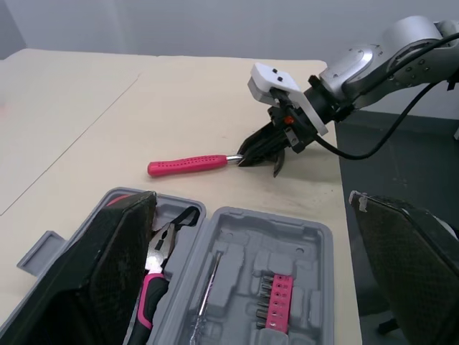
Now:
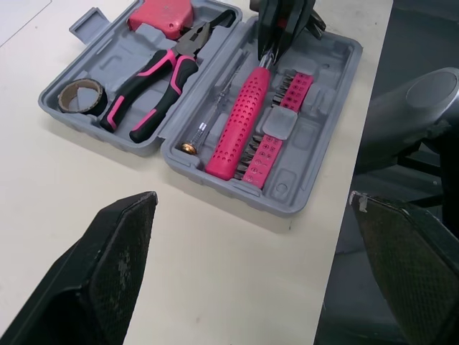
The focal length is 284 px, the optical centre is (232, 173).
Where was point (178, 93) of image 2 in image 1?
[149, 328]
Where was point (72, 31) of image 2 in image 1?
[21, 266]
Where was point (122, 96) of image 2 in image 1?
out of view
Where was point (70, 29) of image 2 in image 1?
[19, 265]
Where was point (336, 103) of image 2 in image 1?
[325, 309]
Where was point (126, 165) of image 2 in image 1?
out of view
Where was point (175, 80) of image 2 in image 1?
[143, 310]
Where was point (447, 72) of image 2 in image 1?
hidden
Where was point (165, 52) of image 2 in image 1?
hidden
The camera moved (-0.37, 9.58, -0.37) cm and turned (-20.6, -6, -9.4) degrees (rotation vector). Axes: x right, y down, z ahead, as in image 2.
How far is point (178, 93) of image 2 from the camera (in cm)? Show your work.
Same point in image 1: (149, 328)
Lens distortion: small
Corrected for the turn = (149, 328) rotated by (20.6, 6, 9.4) degrees = (174, 200)
Shift in y = 200 − 93 = 107 px
Pixels from centre = 200 − 173 = 27 px
Depth = (focal length × move down − pixels from centre × move ahead) ÷ shift = (284 × 9.58 − 27 × (-0.37)) ÷ 107 = (2720.72 − (-9.99)) ÷ 107 = 2730.71 ÷ 107 = 25.5 cm
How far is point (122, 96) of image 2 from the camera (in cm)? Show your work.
Same point in image 1: out of view, so can't triangulate
Estimated depth ≈ 24.4 cm
